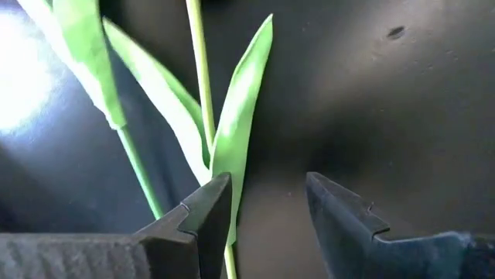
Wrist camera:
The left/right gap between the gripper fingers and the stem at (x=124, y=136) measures 7.2cm left.
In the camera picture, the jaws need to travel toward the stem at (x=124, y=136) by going up.
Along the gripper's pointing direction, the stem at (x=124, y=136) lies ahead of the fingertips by 2.2cm.
